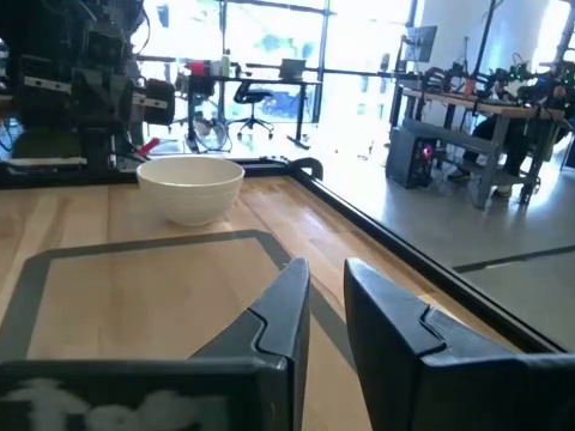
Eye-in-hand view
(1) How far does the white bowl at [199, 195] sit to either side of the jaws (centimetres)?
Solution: Left: 14.1 centimetres.
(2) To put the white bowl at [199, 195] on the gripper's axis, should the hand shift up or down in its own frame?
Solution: Down.
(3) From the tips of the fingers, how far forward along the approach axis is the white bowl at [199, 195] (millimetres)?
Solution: 394 millimetres.
